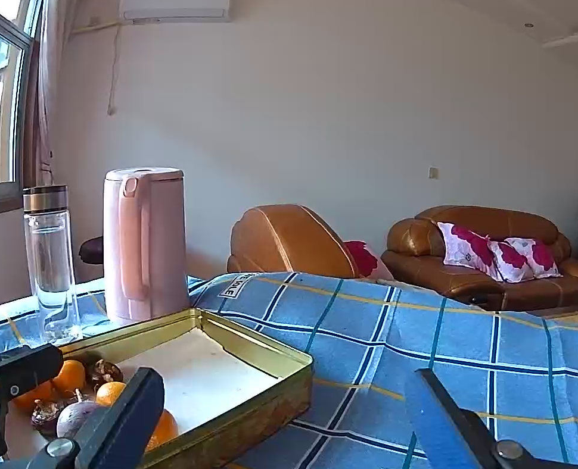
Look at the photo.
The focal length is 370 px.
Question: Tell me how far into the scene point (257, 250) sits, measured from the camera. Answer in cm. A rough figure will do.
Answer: 169 cm

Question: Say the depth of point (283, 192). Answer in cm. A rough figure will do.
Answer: 266 cm

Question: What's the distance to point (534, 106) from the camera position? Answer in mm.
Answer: 2981 mm

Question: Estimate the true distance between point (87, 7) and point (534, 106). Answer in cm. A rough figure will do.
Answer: 412 cm

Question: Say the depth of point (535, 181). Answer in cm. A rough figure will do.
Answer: 307 cm

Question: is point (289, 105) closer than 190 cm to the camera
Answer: No

